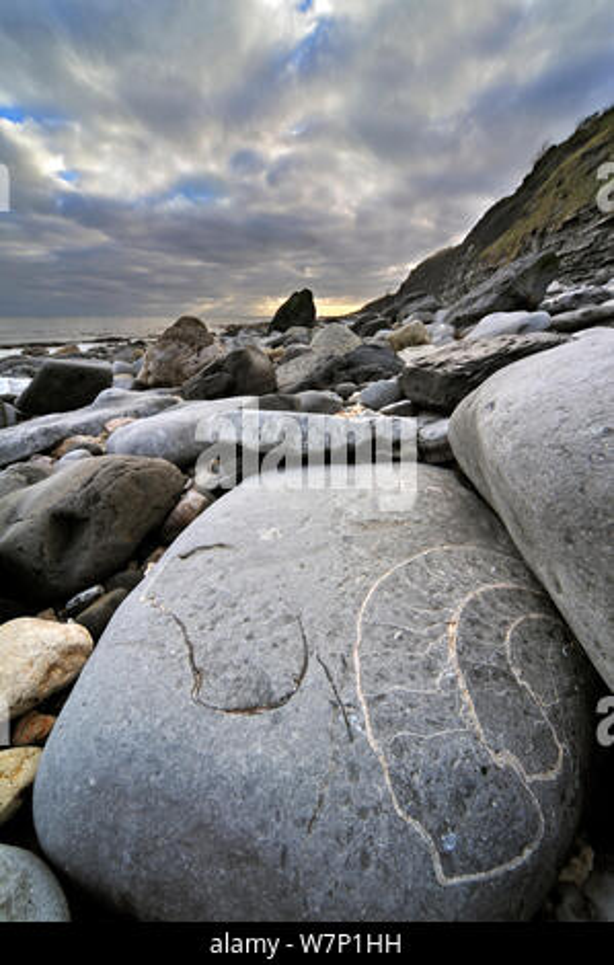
The smooth round rock near (x=327, y=719) lies at a distance from the spiral fossil imprint near (x=465, y=703) of about 19.8 centimetres.
The span of the smooth round rock near (x=327, y=719) from edge to edge is 80.7 centimetres.
The z-distance from the camera to the smooth round rock near (x=327, y=719) is 70.6 centimetres.
